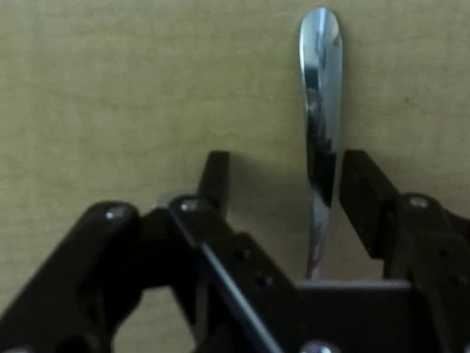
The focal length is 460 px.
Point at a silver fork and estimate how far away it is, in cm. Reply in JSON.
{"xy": [320, 36], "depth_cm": 15.4}
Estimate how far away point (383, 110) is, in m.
0.169
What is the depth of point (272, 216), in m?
0.176
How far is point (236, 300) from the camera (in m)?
0.086
